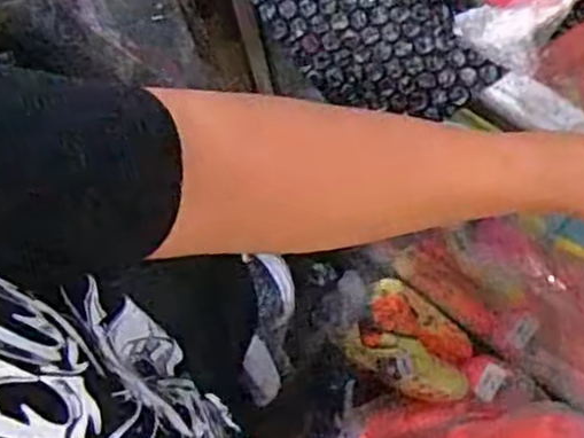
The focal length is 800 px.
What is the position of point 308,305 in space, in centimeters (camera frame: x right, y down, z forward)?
(2.6, 14.2, 131.3)

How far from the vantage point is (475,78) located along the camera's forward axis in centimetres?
51.0

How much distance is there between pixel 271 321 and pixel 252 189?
86.7 cm

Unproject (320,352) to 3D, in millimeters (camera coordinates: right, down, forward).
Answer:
(45, 211, 1263)

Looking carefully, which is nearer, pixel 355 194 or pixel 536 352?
pixel 355 194

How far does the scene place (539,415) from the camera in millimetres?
1204

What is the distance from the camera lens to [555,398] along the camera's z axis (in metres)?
1.214

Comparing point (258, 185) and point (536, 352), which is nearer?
point (258, 185)

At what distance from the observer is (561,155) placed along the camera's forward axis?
0.446m

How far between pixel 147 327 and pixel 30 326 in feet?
0.488

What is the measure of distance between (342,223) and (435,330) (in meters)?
0.824

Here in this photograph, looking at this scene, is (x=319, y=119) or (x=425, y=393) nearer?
(x=319, y=119)

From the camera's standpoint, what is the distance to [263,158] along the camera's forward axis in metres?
0.436

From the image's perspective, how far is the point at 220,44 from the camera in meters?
0.690

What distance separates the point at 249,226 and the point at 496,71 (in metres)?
0.193

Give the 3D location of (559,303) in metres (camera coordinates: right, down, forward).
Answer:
(0.399, 0.126, 1.177)

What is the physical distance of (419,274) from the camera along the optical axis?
122.2cm

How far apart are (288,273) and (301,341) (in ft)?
0.362

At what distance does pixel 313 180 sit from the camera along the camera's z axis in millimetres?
448

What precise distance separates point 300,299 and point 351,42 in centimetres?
83.5

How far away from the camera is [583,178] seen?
443mm
